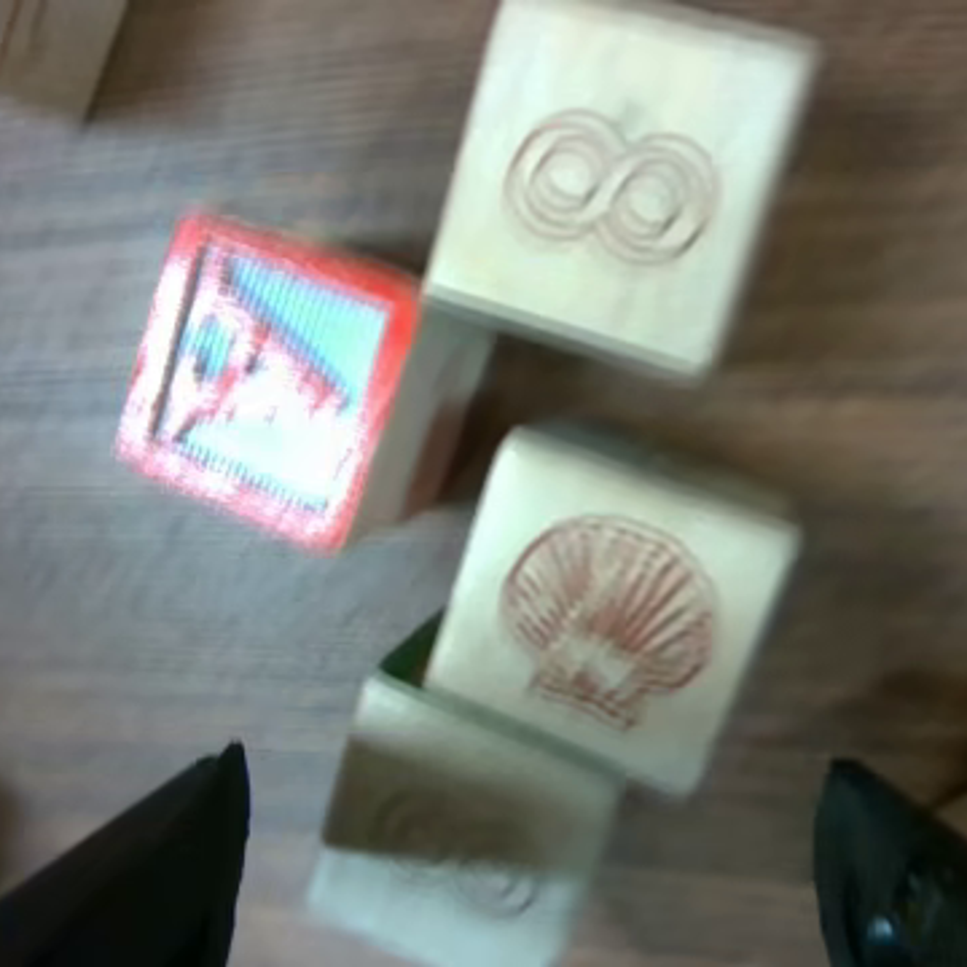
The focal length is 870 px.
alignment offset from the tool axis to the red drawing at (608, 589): Right 0 inches and up 1 inch.
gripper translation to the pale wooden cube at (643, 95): Right 0 inches, up 3 inches and forward 1 inch.
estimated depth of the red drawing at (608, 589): 3 inches.
